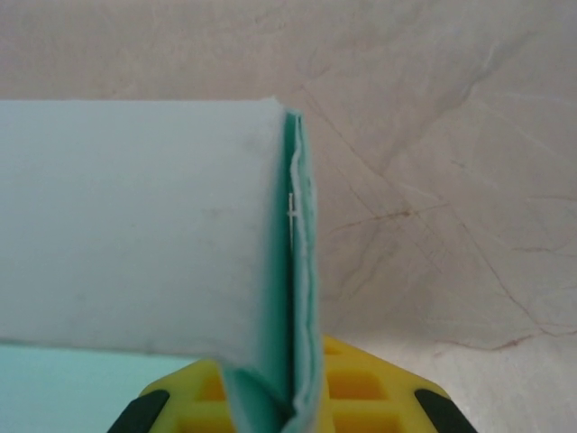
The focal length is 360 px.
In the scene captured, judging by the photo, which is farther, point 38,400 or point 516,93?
point 38,400

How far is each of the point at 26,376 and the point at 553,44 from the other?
8.89 inches

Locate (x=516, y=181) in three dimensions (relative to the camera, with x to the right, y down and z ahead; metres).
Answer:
(0.075, -0.012, 0.114)

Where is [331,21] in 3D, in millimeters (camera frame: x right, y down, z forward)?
(17, -70, 125)

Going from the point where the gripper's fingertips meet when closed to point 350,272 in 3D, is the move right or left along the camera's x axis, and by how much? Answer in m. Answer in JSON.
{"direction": "right", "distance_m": 0.022}

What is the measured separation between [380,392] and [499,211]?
8.1cm

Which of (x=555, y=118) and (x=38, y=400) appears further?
(x=38, y=400)

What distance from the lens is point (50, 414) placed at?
0.456ft

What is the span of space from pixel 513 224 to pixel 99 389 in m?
0.162

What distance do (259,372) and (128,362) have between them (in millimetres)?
91

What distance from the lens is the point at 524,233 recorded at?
0.114 metres

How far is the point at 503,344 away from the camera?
0.378 feet

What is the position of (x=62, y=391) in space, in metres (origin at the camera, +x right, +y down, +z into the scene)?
(-0.088, 0.069, 0.139)

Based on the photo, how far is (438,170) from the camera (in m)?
0.119

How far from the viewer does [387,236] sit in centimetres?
12.2

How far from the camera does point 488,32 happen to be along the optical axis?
0.115 m

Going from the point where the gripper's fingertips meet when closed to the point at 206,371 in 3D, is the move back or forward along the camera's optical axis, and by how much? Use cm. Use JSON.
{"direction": "back", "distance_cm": 2.3}

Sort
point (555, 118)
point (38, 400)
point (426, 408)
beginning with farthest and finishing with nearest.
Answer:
point (38, 400) → point (555, 118) → point (426, 408)

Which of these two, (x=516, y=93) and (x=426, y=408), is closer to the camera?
(x=426, y=408)

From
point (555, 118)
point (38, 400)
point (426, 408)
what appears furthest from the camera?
point (38, 400)

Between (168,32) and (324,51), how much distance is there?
0.063 m

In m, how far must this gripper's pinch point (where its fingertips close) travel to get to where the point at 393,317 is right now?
0.047

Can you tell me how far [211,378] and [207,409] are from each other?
0.011 metres

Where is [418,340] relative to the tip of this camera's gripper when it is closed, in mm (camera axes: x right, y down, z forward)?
(44, 7, 28)

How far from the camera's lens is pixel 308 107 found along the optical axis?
12.7cm

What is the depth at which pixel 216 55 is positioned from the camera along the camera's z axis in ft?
0.441

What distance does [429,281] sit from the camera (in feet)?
0.392
